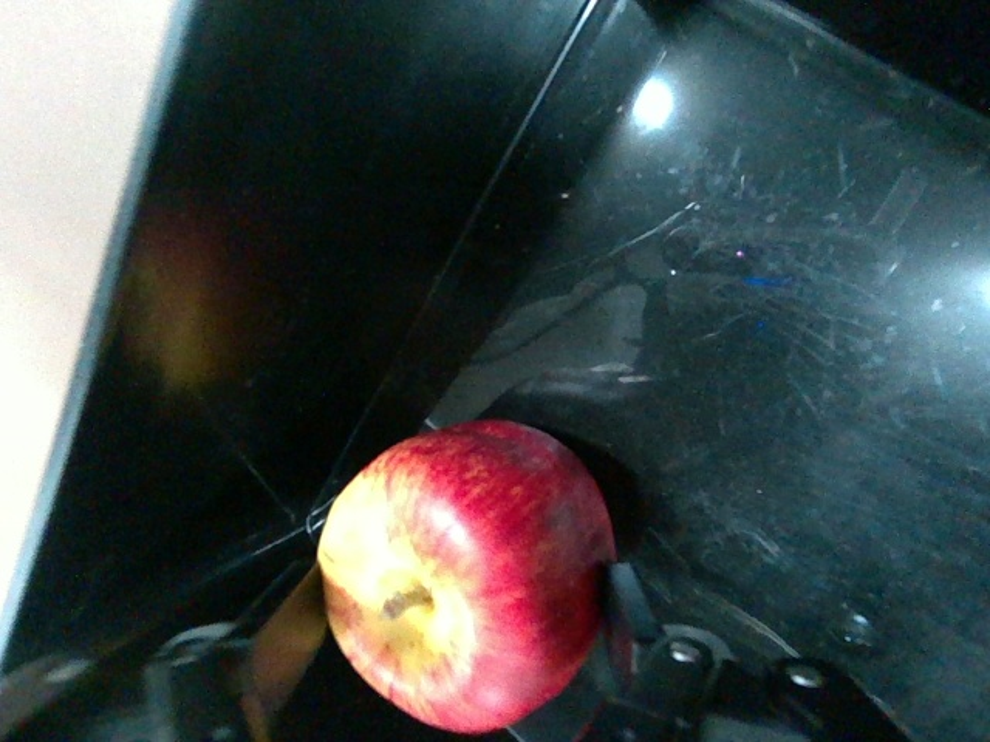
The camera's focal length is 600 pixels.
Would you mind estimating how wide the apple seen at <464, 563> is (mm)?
75mm

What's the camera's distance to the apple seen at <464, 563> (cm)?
13.0cm

